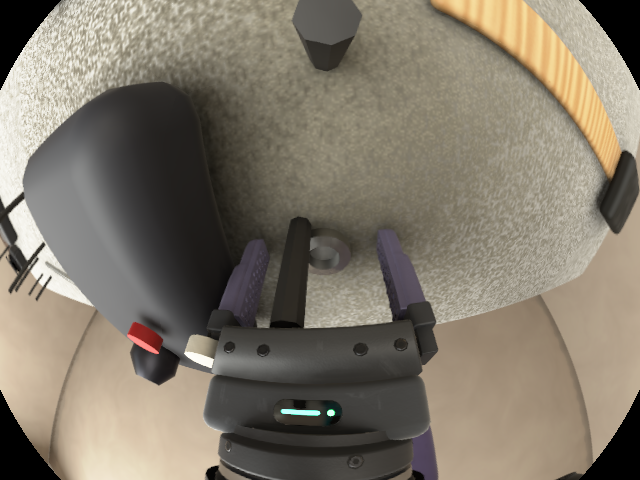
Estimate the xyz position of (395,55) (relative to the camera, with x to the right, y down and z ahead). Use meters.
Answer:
(0.034, -0.083, 0.066)

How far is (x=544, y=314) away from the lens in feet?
3.193

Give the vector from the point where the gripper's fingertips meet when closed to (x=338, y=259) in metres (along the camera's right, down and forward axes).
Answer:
(0.011, 0.010, 0.004)

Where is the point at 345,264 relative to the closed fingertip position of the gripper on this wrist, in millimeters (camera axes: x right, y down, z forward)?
(16, 13, 5)

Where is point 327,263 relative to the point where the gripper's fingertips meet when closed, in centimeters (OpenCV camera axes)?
(0.5, 1.3, 1.1)

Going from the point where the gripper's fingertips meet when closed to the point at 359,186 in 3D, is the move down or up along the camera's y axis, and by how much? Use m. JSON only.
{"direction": "up", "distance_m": 0.031}

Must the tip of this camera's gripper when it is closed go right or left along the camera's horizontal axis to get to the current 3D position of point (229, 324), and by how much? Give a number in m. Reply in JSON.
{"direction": "left", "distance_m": 0.039}

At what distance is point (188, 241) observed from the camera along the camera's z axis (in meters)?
0.075

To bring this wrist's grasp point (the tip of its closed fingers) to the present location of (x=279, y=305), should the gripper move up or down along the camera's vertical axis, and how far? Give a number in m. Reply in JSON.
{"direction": "down", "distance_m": 0.022}

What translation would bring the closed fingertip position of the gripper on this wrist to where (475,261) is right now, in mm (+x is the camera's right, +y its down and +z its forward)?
(131, 15, 16)

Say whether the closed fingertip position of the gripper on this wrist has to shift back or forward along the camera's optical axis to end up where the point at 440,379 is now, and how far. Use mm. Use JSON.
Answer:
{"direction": "forward", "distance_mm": 802}

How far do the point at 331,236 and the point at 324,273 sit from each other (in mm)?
31

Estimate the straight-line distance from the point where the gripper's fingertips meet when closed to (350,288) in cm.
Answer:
5.6

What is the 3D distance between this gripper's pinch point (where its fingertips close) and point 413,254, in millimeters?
68

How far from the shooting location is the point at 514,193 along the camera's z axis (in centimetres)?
10.4

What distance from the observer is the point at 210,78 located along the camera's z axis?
72 millimetres

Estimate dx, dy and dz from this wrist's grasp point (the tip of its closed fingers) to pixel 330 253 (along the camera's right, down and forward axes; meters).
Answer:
(0.006, 0.006, 0.010)

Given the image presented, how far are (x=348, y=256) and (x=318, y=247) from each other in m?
0.020

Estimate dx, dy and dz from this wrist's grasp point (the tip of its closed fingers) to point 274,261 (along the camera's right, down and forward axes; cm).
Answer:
(-3.3, 1.2, 1.7)
